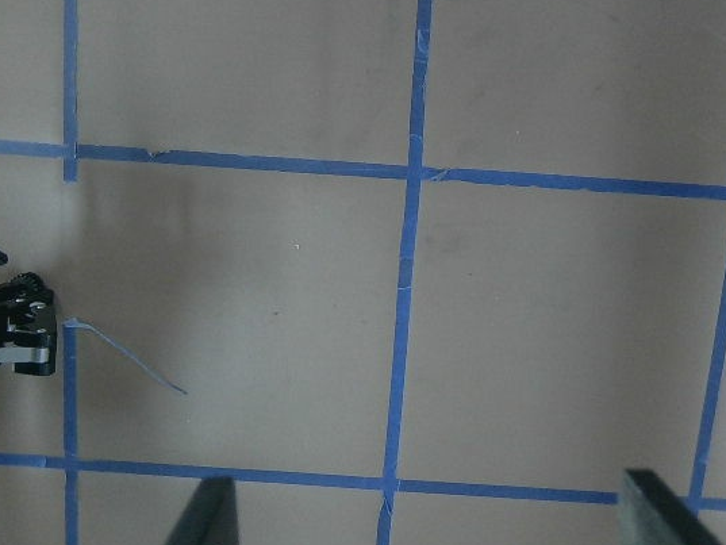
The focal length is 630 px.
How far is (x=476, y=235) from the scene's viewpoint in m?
0.455

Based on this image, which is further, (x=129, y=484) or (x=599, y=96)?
(x=129, y=484)

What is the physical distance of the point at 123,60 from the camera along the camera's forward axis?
440 mm

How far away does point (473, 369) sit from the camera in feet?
1.550

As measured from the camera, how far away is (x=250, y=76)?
439mm

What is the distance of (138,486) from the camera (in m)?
0.496

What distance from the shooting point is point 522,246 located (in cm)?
45.5

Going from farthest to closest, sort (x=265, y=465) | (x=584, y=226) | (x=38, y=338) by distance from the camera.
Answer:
(x=265, y=465), (x=584, y=226), (x=38, y=338)

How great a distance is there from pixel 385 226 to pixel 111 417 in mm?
255

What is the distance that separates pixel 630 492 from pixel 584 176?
1.130 feet

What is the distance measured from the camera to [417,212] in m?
0.453

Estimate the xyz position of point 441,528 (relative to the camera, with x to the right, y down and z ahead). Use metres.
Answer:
(0.062, 0.200, 0.496)

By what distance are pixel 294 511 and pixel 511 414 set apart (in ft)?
0.609

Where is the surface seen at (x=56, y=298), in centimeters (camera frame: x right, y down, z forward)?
(-22.7, 1.9, 47.1)

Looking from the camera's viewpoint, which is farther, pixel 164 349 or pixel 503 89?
pixel 164 349

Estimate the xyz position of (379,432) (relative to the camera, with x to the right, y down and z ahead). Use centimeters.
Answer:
(1.2, 12.2, 48.3)

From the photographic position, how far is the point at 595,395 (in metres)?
0.473

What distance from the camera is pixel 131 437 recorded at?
19.26 inches

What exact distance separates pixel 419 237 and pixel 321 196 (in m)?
0.077

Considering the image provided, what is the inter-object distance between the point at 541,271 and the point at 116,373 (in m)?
0.326

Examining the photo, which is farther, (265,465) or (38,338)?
(265,465)

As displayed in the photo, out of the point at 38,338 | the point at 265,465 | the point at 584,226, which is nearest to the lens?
the point at 38,338

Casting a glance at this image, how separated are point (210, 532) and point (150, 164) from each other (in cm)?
37.2
